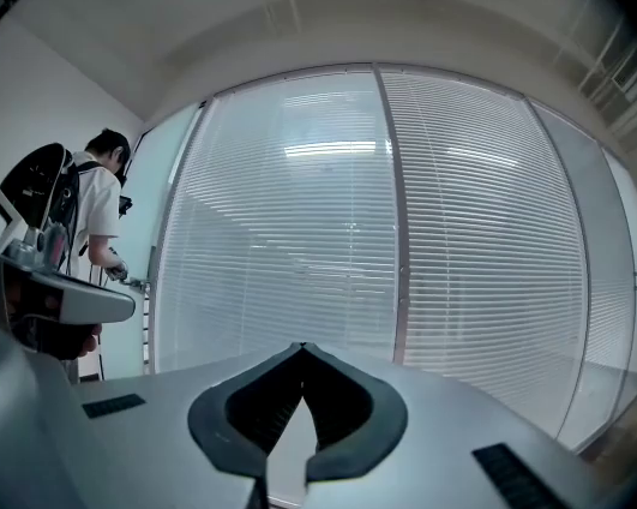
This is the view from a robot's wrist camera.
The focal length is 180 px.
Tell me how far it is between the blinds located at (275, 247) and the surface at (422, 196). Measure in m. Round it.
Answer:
It's about 0.54m.
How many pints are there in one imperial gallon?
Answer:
Eight pints
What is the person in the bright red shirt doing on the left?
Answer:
The person's shirt is actually white, and they are looking down with a hand held out in front of them.
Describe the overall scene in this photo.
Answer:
A wide-angle view from a gripper shows its dark jaws at the bottom, facing large glass panels with pale blinds. On the left, a dark-haired person in a white top with black straps is looking down, near some grey and black equipment. The walls and ceiling are pale.
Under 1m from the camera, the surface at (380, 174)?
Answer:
yes
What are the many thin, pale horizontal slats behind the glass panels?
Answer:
They are window blinds.
